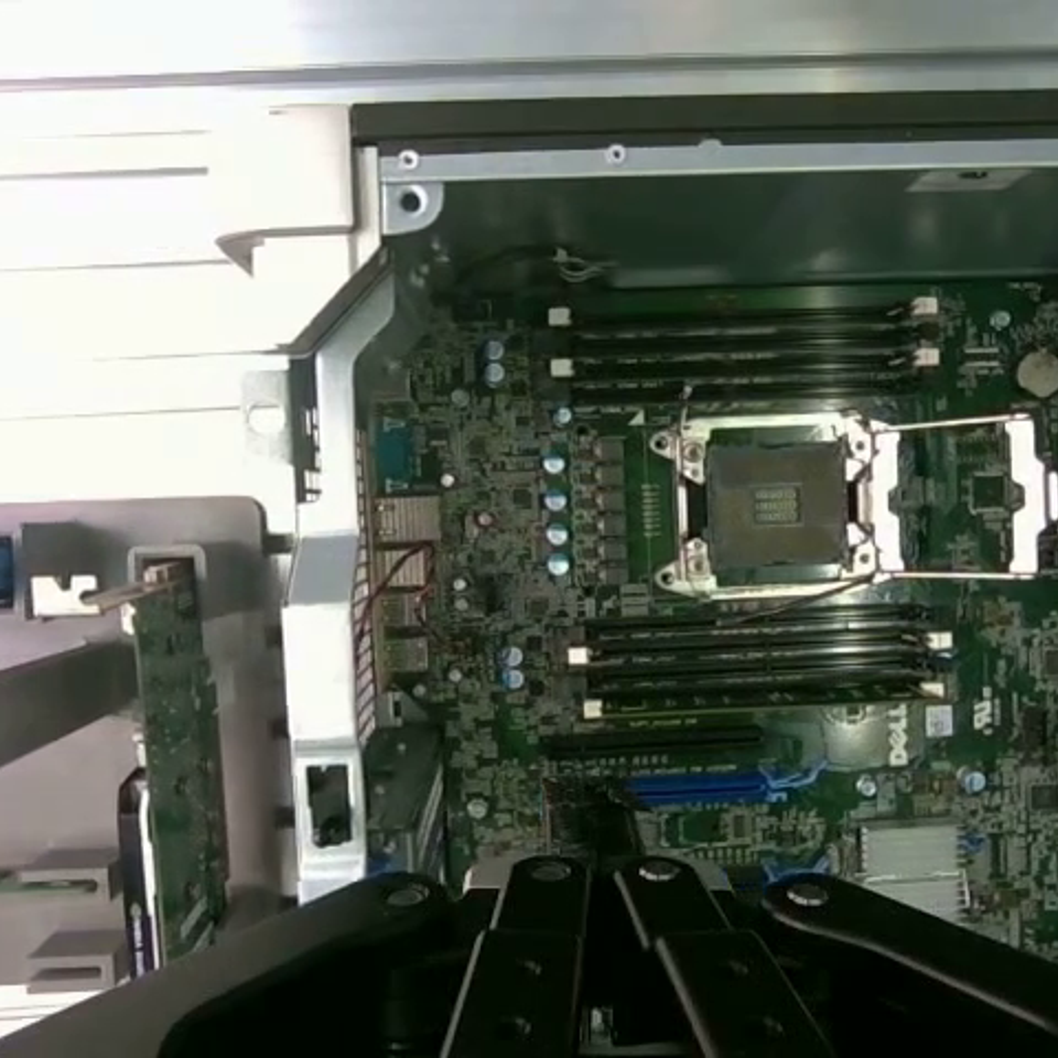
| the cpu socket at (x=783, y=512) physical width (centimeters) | 7.0 |
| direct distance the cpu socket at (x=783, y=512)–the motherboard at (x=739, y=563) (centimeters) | 2.8 |
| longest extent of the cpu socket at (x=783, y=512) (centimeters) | 13.9 |
